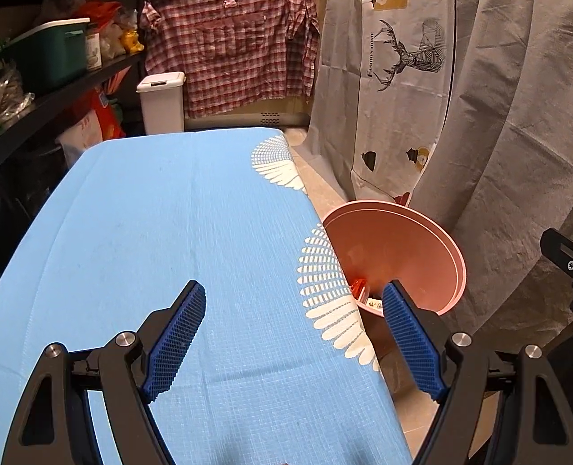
- shallower of the spot at (x=328, y=214) and the spot at (x=239, y=42): The spot at (x=328, y=214).
- the spot at (x=418, y=195) to the spot at (x=302, y=124) straight line: 106.3 cm.
- the spot at (x=513, y=95) camera distance: 29.1 cm.
- depth of the spot at (x=418, y=195): 53.6 cm.
- 3D dist the spot at (x=239, y=42) to the spot at (x=477, y=51): 105.9 cm.
- camera-to-spot at (x=477, y=51) distance: 30.0 cm.
